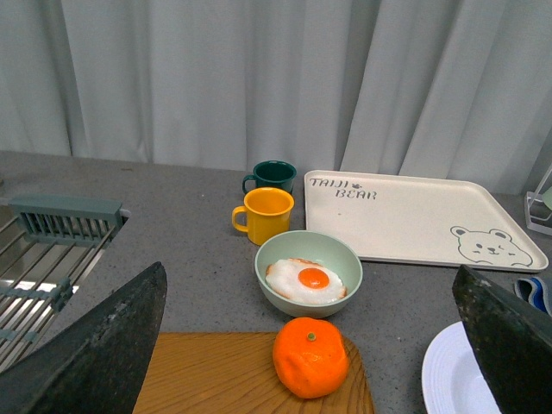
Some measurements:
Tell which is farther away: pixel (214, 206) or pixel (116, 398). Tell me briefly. Farther: pixel (214, 206)
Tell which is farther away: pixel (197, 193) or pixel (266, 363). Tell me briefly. Farther: pixel (197, 193)
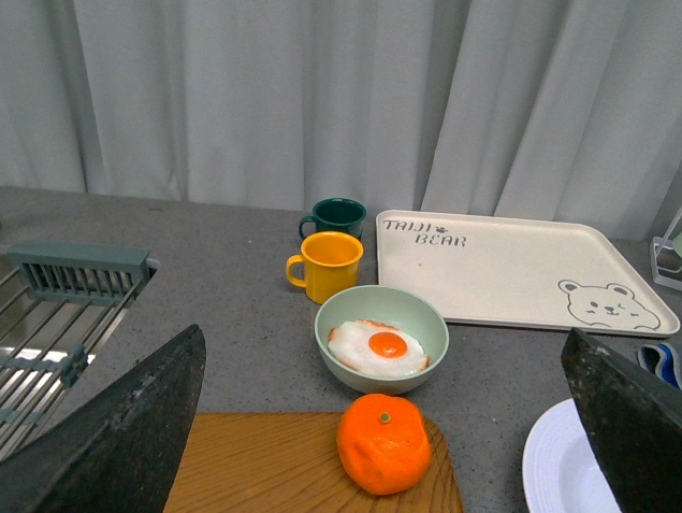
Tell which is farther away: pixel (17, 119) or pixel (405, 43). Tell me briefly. Farther: pixel (17, 119)
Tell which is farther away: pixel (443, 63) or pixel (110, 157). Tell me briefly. Farther: pixel (110, 157)
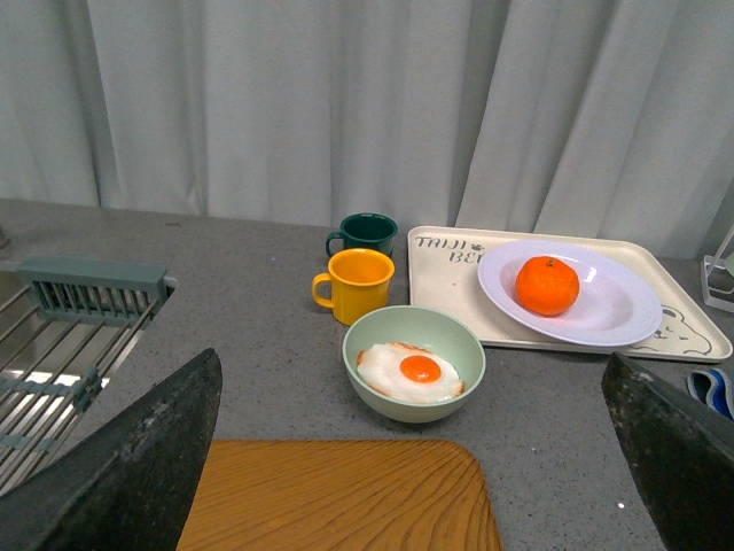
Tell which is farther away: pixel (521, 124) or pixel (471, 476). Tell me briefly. Farther: pixel (521, 124)
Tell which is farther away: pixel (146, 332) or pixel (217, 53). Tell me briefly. Farther: pixel (217, 53)
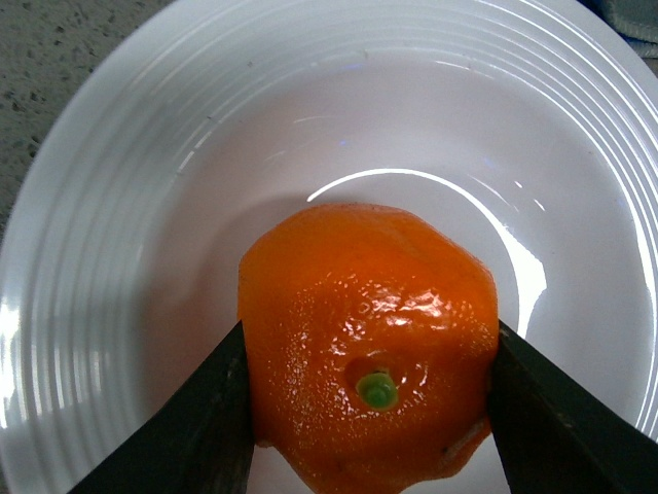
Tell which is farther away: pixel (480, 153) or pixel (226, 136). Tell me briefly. Farther: pixel (480, 153)
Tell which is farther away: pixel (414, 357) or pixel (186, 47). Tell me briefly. Farther: pixel (186, 47)
